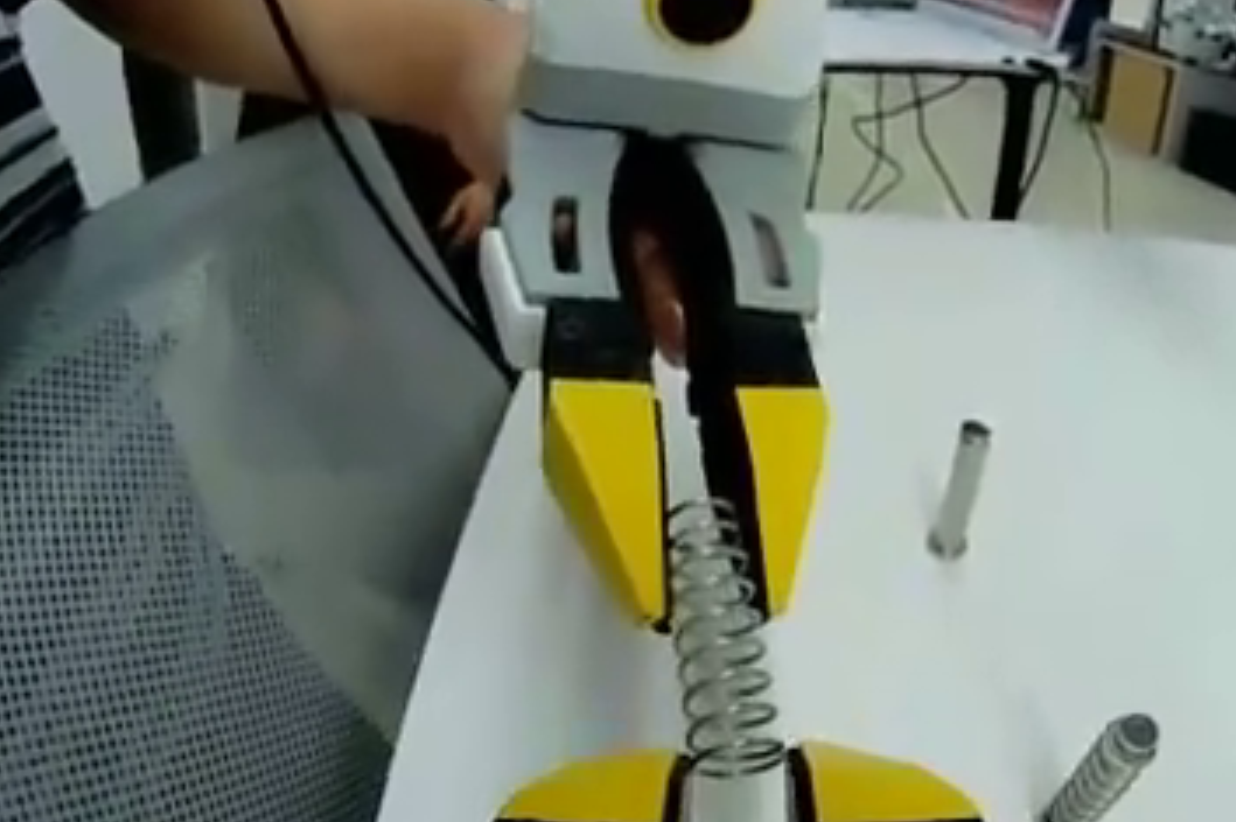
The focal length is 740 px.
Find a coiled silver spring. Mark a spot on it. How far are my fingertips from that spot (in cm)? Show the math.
Where the fingertips would meet: at (732, 769), depth ≈ 12.5 cm
Coiled silver spring: at (733, 739), depth ≈ 12.6 cm
Ahead = object depth - fingertip depth = 12.6 - 12.5 = 0.1 cm
Right of the fingertips ≈ 0.0 cm
Down from the fingertips ≈ -0.6 cm
Distance = √(ahead² + right² + down²) = √(0.1² + 0.0² + (-0.6)²) = 0.6 cm
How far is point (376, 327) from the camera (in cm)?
31.1
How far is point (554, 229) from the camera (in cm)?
16.9
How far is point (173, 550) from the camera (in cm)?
20.2
